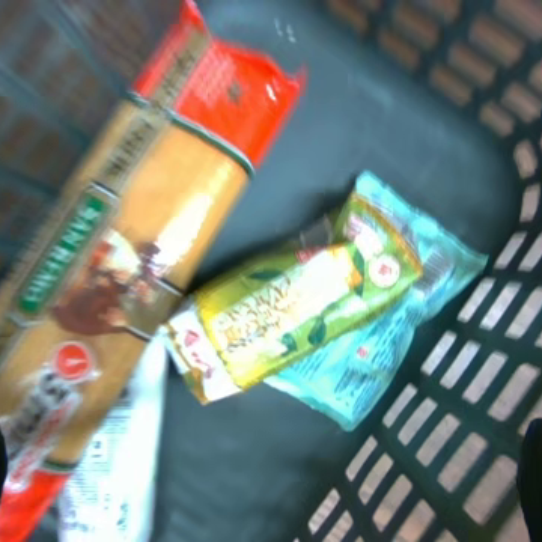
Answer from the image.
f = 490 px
Query: What's the actual width across the pasta packet at column 309, row 291?
A. 0.211 m
B. 0.055 m
C. 0.107 m
D. 0.028 m
Result: B
